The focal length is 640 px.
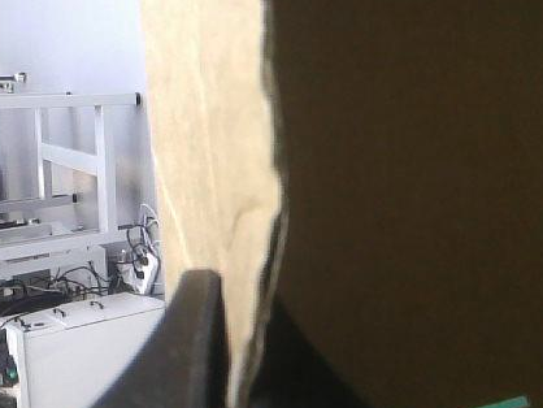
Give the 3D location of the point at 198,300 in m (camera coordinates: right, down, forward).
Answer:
(-0.012, 0.015, 0.102)

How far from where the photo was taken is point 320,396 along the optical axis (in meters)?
0.078

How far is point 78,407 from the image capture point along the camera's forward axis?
3.720 meters

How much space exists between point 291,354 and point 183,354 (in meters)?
0.014

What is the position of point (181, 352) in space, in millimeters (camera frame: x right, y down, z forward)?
(-12, 20, 88)

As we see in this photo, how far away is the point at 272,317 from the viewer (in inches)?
3.82

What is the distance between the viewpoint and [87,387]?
374.4 centimetres

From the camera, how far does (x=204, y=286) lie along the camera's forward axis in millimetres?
107

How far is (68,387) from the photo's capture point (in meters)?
3.681

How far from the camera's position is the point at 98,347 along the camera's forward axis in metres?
3.770

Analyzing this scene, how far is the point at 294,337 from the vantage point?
0.305 feet

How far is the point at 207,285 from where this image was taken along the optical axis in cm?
10.8

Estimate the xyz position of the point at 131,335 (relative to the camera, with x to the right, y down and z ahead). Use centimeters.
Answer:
(-83.7, 78.7, 389.0)
